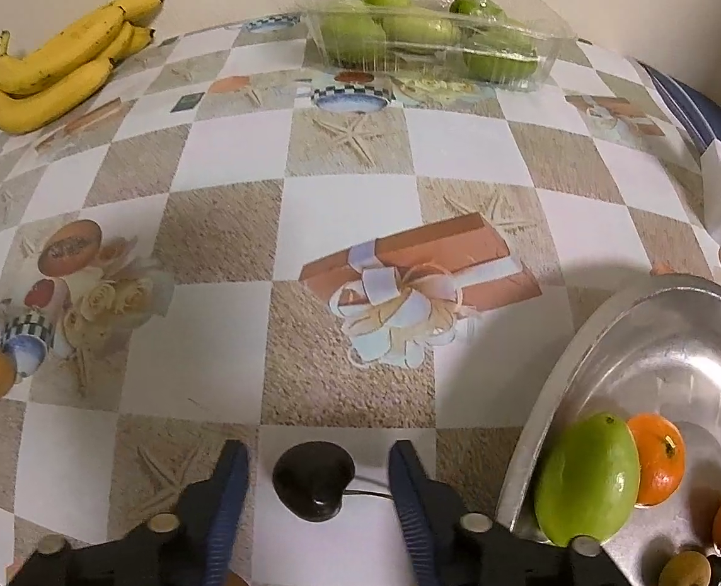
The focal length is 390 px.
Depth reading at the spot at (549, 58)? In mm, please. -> 211 millimetres.
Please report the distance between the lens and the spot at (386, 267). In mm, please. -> 166 millimetres.
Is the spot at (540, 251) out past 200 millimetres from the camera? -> No.
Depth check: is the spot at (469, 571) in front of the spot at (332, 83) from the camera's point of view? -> Yes.
